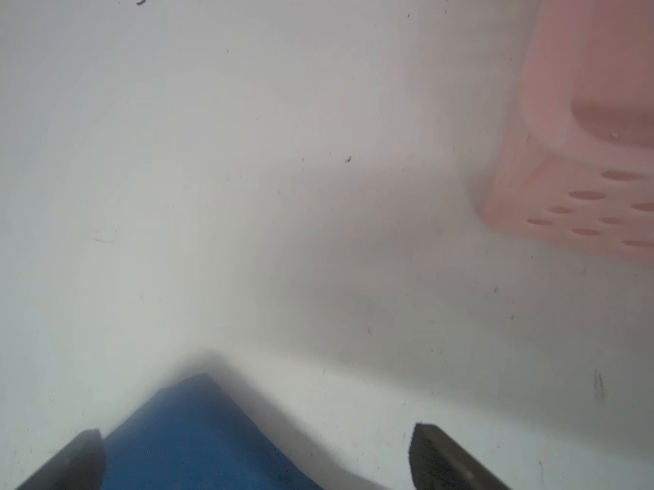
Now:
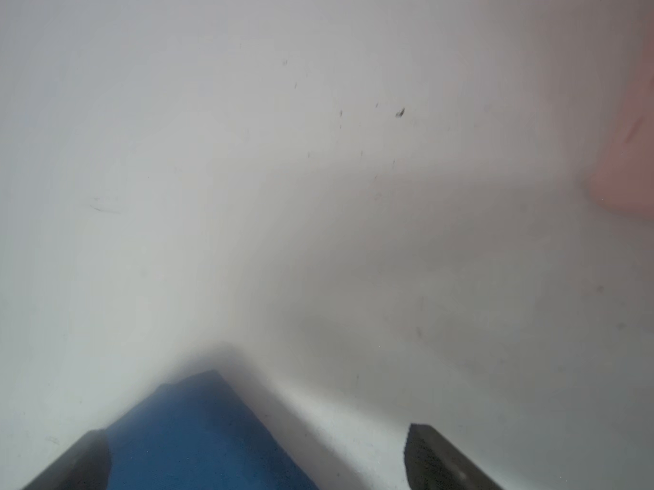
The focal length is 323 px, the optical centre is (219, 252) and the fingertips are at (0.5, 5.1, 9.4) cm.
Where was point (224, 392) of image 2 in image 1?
[215, 391]
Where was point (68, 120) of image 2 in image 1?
[67, 163]
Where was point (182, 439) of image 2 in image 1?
[177, 435]
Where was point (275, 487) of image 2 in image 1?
[259, 464]
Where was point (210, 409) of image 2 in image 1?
[203, 407]
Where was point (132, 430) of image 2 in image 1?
[133, 433]
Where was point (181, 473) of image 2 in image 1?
[178, 465]
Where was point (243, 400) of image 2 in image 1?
[231, 397]
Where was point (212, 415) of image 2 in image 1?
[204, 412]
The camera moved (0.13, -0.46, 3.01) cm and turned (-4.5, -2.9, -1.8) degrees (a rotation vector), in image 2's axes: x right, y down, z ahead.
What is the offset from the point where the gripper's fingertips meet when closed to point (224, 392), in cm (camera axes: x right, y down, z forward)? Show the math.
In image 1: (215, 391)
Lens distortion: small
Corrected for the turn = (215, 391) rotated by (4.5, 2.9, 1.8) degrees = (227, 362)
Disparity in y = 362 - 392 = -30 px
Pixels from centre = 362 - 252 = 110 px
Depth = (focal length × move down - pixels from centre × move ahead) / disparity = (323 × (-0.46) - 110 × 3.01) / (-30) = (-148.58 - 331.1) / (-30) = -479.68 / (-30) = 16.0 cm
Right of the camera ≈ 0.3 cm
Down from the camera ≈ 6.5 cm
From the fingertips = (right, down, depth) - fingertips = (0.3, 6.5, 16.0) - (0.5, 5.1, 9.4) = (-0.2, 1.4, 6.6) cm
Would closing now pinch that exact spot? no
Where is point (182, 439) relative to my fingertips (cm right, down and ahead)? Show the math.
In image 1: (177, 435)
Lens distortion: small
Corrected for the turn = (177, 435) rotated by (4.5, 2.9, 1.8) degrees = (190, 401)
Disparity in y = 401 - 439 = -38 px
Pixels from centre = 401 - 252 = 149 px
Depth = (focal length × move down - pixels from centre × move ahead) / disparity = (323 × (-0.46) - 149 × 3.01) / (-38) = (-148.58 - 448.49) / (-38) = -597.07 / (-38) = 15.7 cm
Right of the camera ≈ -1.8 cm
Down from the camera ≈ 8.5 cm
From the fingertips = (right, down, depth) - fingertips = (-1.8, 8.5, 15.7) - (0.5, 5.1, 9.4) = (-2.3, 3.4, 6.3) cm
Would closing now pinch that exact spot? no
